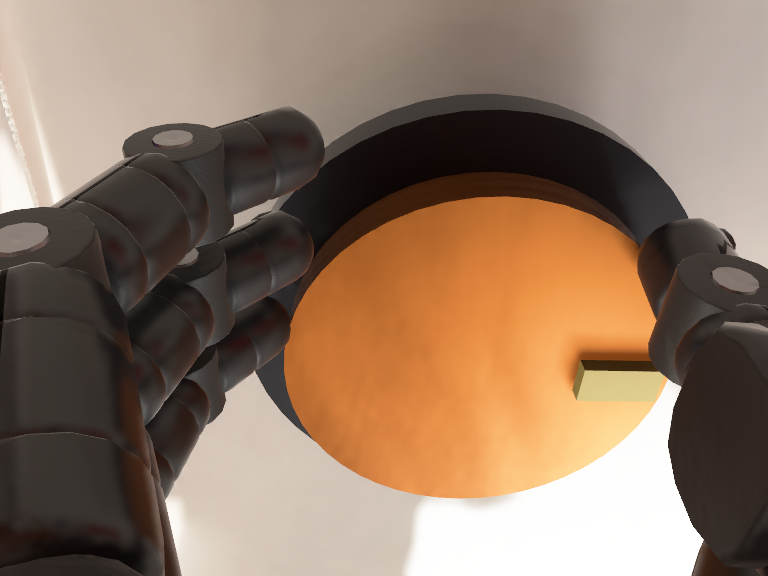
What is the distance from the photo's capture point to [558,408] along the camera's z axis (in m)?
0.16

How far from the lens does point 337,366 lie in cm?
15.5

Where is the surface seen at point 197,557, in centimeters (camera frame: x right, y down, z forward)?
(-9.5, 13.8, 31.7)

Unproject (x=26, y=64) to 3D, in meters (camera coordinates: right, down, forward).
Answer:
(-0.105, -0.066, 0.182)

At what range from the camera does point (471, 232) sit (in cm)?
13.4

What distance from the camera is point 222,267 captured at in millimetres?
115

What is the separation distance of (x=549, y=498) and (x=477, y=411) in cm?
15.7

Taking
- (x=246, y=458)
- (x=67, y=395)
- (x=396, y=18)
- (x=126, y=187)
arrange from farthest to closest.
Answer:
(x=246, y=458) > (x=396, y=18) > (x=126, y=187) > (x=67, y=395)

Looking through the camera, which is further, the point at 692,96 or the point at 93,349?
the point at 692,96

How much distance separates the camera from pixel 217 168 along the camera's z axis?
4.01 inches

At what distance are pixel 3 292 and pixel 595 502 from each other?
290 mm

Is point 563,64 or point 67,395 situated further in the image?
point 563,64

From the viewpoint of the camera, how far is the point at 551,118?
13.8 cm

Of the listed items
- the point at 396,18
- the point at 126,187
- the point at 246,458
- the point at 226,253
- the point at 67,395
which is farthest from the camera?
the point at 246,458

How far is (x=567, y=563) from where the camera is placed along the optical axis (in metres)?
0.33

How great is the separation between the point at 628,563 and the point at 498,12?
0.29m

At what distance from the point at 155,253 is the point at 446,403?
0.10 metres

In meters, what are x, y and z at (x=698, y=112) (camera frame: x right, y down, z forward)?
(0.098, -0.055, 0.193)

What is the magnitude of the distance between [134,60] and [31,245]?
12.8cm

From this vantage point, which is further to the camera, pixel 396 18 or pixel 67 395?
pixel 396 18

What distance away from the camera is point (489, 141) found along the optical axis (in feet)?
0.46

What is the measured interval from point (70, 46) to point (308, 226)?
0.09 metres

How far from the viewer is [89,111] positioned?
0.621 feet
